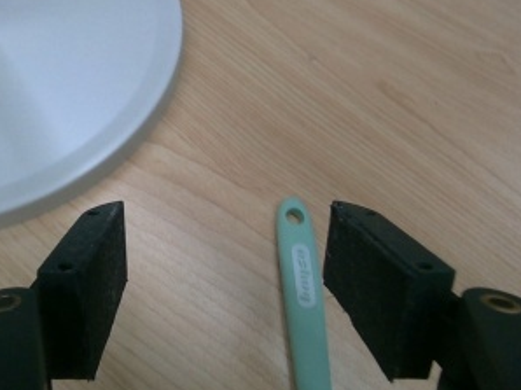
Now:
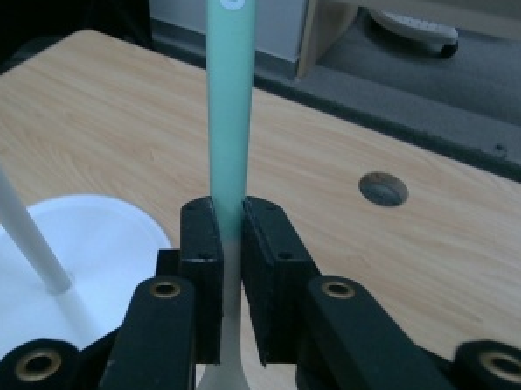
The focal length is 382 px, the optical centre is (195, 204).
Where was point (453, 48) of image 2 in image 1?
out of view
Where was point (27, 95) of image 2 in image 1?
out of view
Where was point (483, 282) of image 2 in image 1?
out of view
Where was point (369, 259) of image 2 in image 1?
[514, 64]
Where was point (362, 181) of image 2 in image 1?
out of view
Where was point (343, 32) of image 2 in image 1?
out of view
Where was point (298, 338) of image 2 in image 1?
on the gripper
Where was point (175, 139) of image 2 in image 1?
out of view
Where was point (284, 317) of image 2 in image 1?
on the gripper
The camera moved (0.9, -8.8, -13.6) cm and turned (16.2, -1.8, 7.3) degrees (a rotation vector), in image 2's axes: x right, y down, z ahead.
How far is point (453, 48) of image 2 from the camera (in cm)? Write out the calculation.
Same point in image 1: out of view, so can't triangulate
Depth ≈ 151.6 cm
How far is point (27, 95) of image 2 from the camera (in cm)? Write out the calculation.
Same point in image 1: out of view, so can't triangulate
Depth ≈ 54.0 cm
